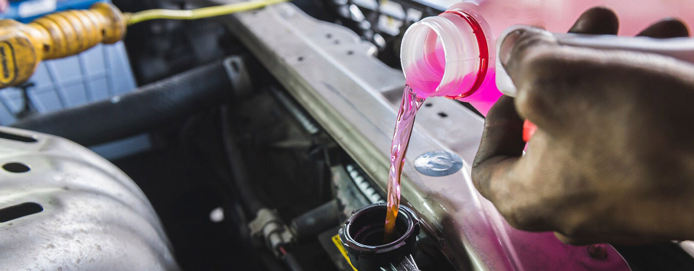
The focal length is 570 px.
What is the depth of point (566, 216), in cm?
24.3
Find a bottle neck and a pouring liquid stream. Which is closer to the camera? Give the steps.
Bottle neck: at (446, 55), depth ≈ 32.0 cm
Pouring liquid stream: at (399, 154), depth ≈ 36.1 cm
Comparison: 32.0 < 36.1
Closer to the camera: bottle neck
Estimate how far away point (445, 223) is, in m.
0.353
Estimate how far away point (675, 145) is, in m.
0.215
